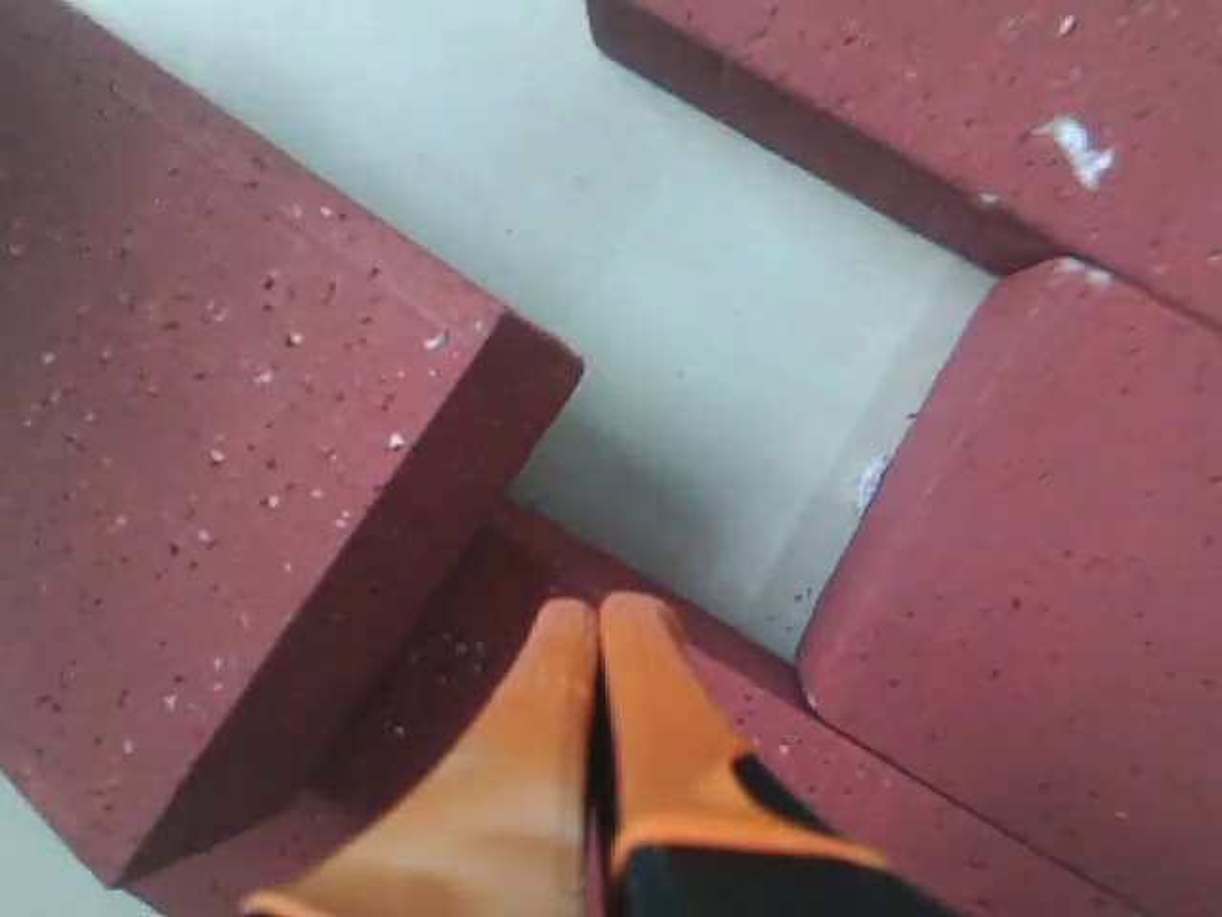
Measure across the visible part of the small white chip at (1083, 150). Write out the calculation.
True size: about 1.6 cm
Edge pixels: (1057, 118), (1103, 174)
Size in the image = sqrt((1103 - 1057)^2 + (174 - 118)^2) = 72 px
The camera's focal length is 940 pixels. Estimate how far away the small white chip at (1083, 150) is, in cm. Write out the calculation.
Depth = focal length * true size / size in the image = 940 * 1.6 / 72 = 20.9 cm
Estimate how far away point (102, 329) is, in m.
0.17
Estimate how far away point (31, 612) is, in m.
0.17
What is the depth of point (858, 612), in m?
0.21
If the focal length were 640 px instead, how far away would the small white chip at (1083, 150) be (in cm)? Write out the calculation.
Depth = focal length * true size / size in the image = 640 * 1.6 / 72 = 14.2 cm
